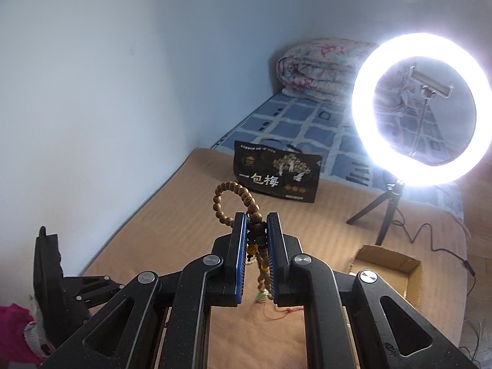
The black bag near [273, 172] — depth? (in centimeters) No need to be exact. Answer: 57 cm
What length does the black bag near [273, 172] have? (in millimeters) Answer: 235 mm
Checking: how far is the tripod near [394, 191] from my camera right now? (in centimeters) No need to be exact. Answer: 37 cm
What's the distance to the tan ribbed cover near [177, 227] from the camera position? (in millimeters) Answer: 542 mm
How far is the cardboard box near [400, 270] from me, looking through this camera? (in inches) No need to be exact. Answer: 15 in
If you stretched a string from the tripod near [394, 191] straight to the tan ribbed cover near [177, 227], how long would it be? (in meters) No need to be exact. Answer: 0.54 m
